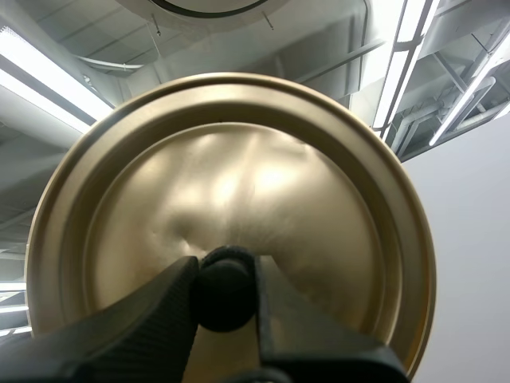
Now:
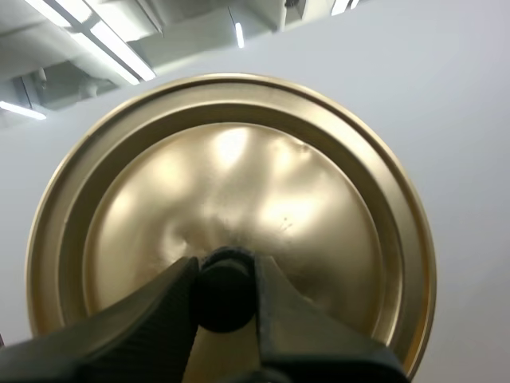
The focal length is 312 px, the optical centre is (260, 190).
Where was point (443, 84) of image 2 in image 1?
out of view
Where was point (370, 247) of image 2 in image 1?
moved
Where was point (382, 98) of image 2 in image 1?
[483, 239]
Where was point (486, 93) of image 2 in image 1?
out of view
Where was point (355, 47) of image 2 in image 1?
[436, 189]
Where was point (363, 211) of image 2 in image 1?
moved
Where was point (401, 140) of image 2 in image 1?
out of view
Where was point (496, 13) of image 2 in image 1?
out of view
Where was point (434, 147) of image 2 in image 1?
out of view
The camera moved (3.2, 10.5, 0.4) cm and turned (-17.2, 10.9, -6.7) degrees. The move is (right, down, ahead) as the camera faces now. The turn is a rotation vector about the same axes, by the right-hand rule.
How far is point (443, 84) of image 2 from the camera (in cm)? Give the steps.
In image 1: out of view, so can't triangulate
Depth ≈ 47.5 cm
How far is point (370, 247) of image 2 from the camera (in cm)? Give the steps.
In image 1: it moved, so can't triangulate
Depth ≈ 15.0 cm
